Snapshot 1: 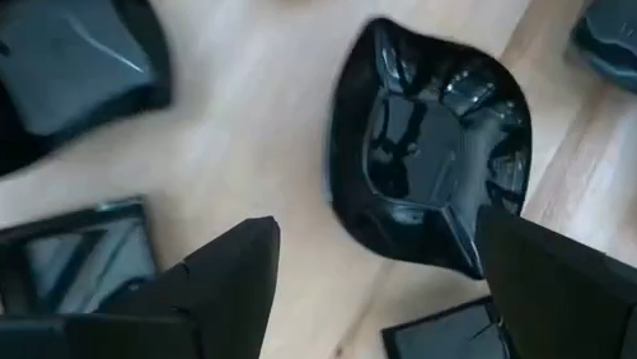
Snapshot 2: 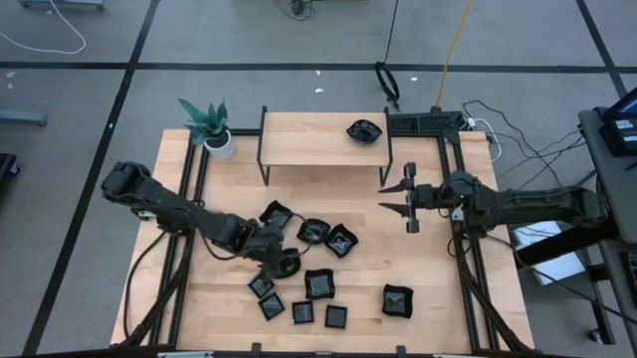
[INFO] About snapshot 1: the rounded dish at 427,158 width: 8 cm.
